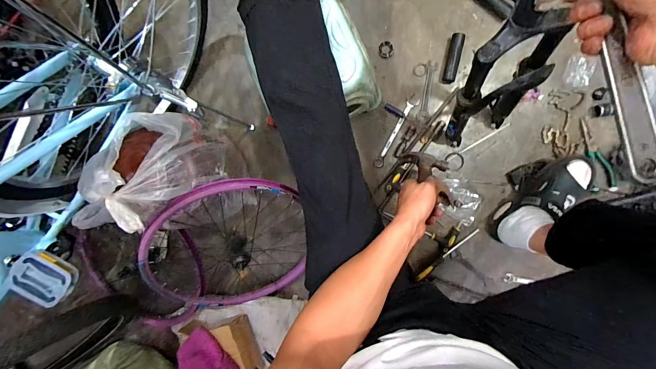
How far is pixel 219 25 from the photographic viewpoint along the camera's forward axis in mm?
860

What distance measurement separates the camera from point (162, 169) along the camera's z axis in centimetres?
55.9

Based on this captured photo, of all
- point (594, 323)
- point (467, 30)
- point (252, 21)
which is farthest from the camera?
point (467, 30)

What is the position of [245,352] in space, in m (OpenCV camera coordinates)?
(-0.207, 0.419, 0.766)

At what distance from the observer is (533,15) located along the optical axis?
41.8 cm

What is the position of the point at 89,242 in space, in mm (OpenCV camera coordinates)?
(-691, 167, 890)

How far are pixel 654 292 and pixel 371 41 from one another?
0.744 meters

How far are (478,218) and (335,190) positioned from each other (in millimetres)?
512

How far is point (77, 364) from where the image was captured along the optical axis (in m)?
0.884

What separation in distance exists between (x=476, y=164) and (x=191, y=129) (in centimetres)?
71.1

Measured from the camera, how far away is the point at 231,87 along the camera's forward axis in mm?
848

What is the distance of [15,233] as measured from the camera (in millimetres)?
614

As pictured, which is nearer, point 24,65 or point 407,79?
point 24,65

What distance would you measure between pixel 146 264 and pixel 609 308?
807mm

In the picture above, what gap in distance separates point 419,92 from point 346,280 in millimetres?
571

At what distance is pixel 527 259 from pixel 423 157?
1.519 feet

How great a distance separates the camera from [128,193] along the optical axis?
1.724 ft

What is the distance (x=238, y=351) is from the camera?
75.5 cm

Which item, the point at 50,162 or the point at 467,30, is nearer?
the point at 50,162

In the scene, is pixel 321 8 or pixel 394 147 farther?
pixel 394 147

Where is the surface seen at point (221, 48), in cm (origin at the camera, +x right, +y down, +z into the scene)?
(-29.0, -37.2, 83.6)

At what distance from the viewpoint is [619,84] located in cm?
29.0

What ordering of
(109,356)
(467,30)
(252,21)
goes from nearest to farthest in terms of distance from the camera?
(252,21) < (467,30) < (109,356)
